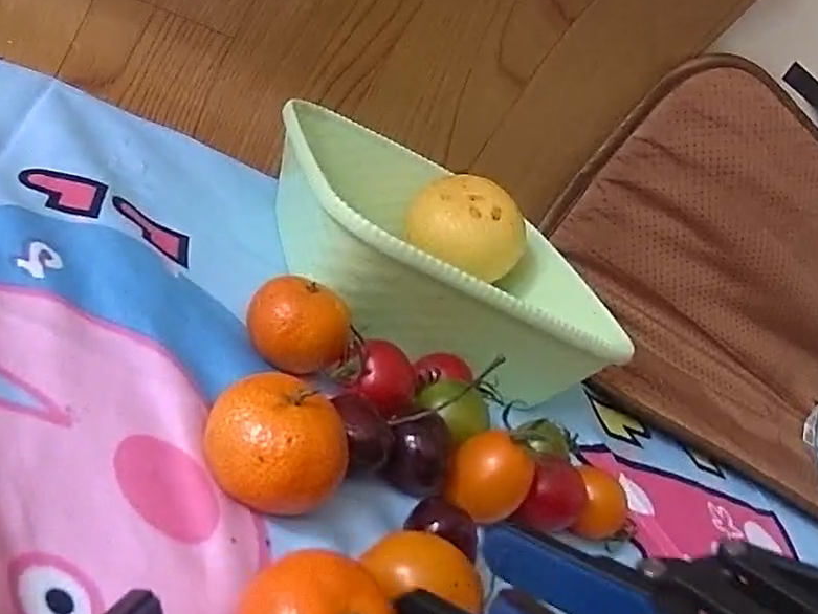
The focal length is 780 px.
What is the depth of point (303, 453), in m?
0.21
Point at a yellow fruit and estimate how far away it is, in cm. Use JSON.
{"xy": [465, 221], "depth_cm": 39.3}
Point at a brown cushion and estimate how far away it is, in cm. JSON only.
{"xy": [750, 268], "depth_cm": 54.3}
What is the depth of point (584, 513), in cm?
29.5
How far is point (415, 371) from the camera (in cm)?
28.5
